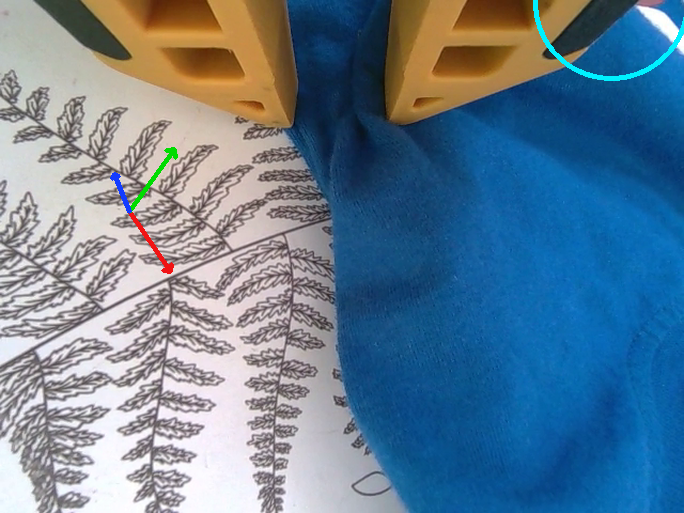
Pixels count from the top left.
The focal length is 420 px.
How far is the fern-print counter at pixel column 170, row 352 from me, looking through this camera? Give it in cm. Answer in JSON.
{"value_cm": 7.6}
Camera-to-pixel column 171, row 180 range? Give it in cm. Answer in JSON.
{"value_cm": 8.2}
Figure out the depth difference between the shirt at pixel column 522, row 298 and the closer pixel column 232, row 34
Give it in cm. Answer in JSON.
{"value_cm": 3.3}
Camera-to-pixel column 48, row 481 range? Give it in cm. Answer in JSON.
{"value_cm": 6.5}
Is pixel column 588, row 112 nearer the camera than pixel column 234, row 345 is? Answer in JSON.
{"value": false}
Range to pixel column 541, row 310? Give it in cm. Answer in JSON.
{"value_cm": 9.4}
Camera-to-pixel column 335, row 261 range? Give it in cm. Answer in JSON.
{"value_cm": 8.7}
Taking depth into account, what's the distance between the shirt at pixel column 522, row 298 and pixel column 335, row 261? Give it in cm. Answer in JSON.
{"value_cm": 4.2}
